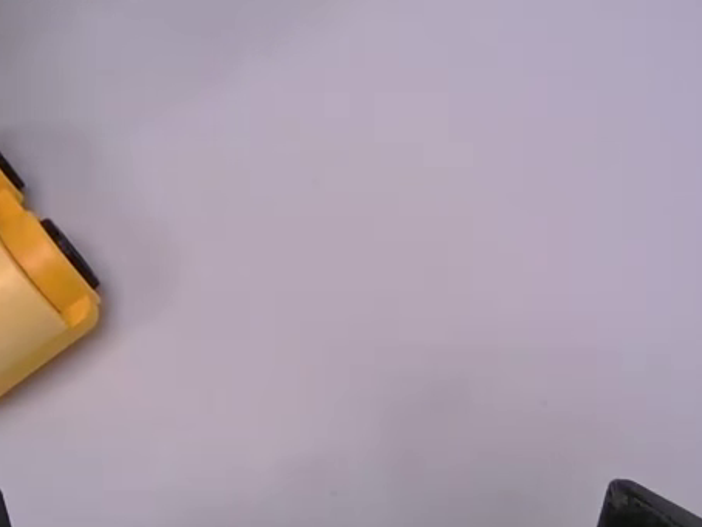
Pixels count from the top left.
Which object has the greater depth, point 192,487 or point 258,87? point 258,87
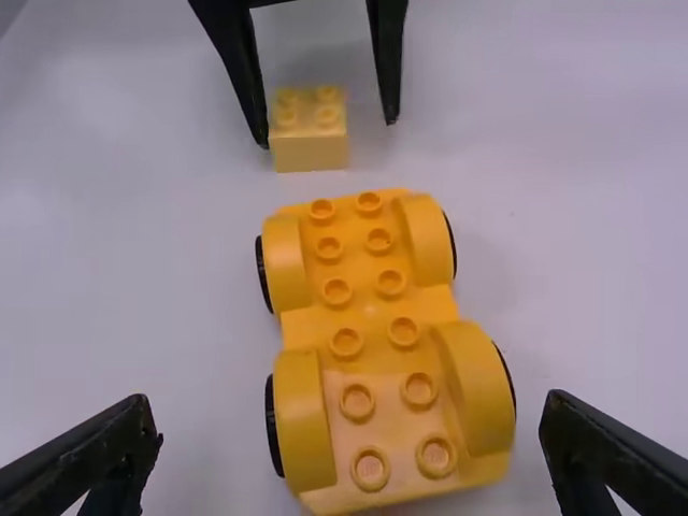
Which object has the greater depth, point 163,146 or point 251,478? point 163,146
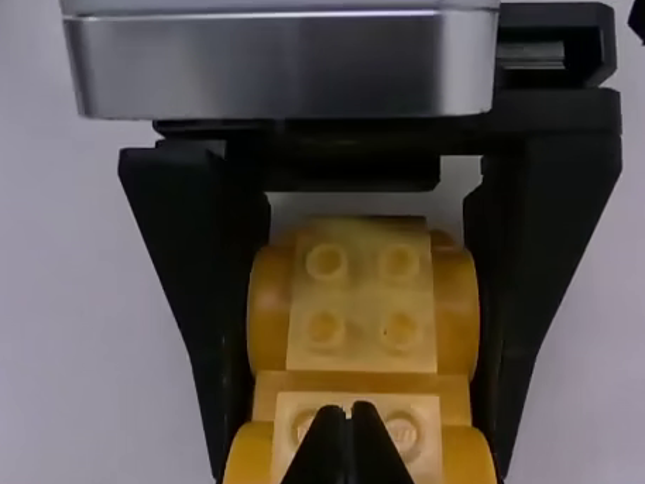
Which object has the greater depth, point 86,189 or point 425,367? point 86,189
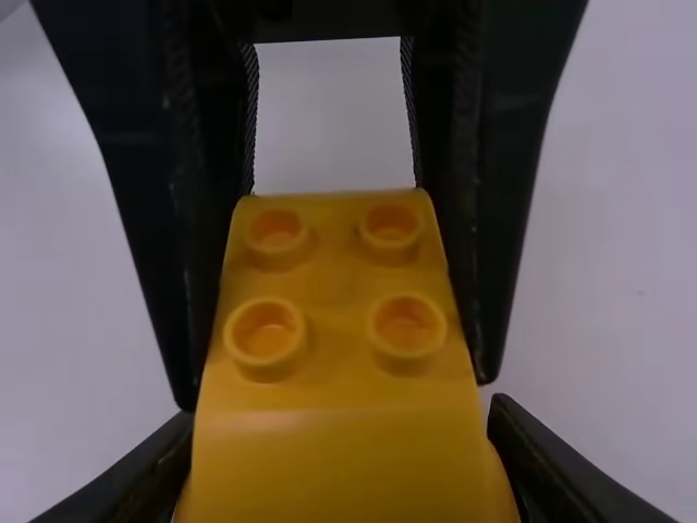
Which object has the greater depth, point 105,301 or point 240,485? point 105,301
